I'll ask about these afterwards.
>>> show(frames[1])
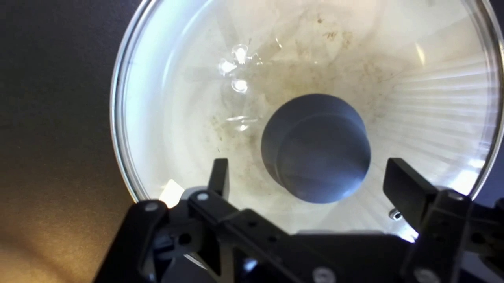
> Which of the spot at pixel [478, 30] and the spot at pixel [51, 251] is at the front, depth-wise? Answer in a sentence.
Comparing the spot at pixel [478, 30] with the spot at pixel [51, 251], the nearer to the camera is the spot at pixel [478, 30].
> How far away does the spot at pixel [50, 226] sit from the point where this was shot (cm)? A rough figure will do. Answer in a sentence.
The camera is separated from the spot at pixel [50, 226] by 31cm.
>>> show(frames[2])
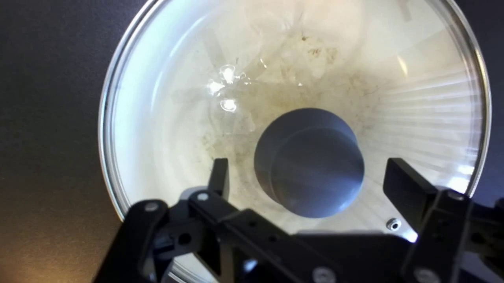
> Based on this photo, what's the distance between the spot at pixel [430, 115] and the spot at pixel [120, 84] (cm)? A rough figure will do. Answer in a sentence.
The vector from the spot at pixel [430, 115] to the spot at pixel [120, 84] has a length of 25cm.
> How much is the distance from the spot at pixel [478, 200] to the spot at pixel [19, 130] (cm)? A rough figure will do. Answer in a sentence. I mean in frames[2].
A straight line from the spot at pixel [478, 200] to the spot at pixel [19, 130] would be 45cm long.
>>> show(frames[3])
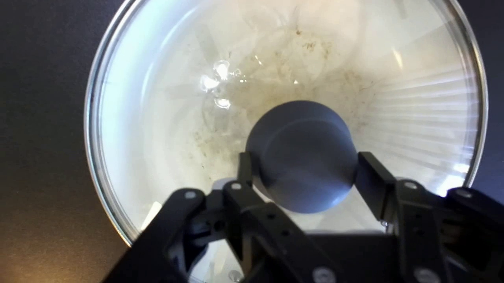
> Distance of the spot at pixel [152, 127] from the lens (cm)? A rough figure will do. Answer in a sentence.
Relative to the camera, the spot at pixel [152, 127] sits at a depth of 26cm.
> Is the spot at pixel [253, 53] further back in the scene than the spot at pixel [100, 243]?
No
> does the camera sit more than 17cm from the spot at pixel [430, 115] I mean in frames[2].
Yes
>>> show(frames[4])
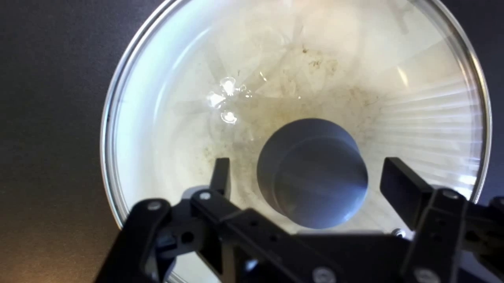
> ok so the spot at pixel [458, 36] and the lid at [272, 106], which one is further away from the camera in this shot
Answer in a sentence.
Ranking the spot at pixel [458, 36] and the lid at [272, 106] by depth, the farther comes out as the lid at [272, 106].
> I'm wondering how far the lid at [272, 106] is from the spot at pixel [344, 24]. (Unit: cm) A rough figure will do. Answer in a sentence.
The 3D distance between the spot at pixel [344, 24] and the lid at [272, 106] comes to 9cm.
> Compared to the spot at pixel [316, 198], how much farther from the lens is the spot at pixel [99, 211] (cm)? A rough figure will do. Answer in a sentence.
The depth of the spot at pixel [99, 211] minus the depth of the spot at pixel [316, 198] comes out to 12cm.
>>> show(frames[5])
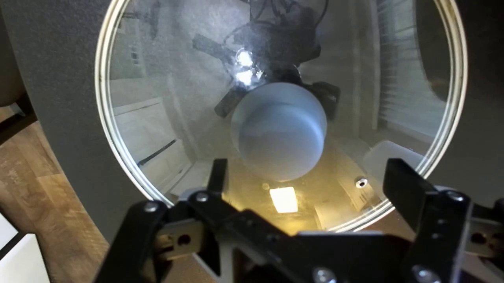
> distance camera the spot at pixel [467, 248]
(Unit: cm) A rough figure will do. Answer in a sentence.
Seen from the camera, the spot at pixel [467, 248] lies at a depth of 11cm.
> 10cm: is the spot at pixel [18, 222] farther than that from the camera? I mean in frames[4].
Yes
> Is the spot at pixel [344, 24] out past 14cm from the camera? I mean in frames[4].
Yes
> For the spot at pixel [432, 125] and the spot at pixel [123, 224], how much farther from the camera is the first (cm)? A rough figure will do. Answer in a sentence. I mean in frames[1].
Subtracting the depth of the spot at pixel [123, 224] from that of the spot at pixel [432, 125] gives 16cm.
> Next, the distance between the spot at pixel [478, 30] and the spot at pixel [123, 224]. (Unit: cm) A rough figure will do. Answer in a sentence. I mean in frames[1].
The estimated distance from the spot at pixel [123, 224] to the spot at pixel [478, 30] is 23cm.
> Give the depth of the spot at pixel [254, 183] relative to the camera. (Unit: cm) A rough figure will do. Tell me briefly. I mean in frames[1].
The depth of the spot at pixel [254, 183] is 29cm.
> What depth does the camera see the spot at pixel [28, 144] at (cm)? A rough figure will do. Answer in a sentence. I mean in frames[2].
The picture puts the spot at pixel [28, 144] at a depth of 26cm.
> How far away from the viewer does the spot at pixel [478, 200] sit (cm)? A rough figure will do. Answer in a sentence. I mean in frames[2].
The distance between the camera and the spot at pixel [478, 200] comes out to 30cm.
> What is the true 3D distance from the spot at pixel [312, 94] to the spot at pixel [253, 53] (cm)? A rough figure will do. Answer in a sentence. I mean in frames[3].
Measured point to point, the spot at pixel [312, 94] and the spot at pixel [253, 53] are 6cm apart.
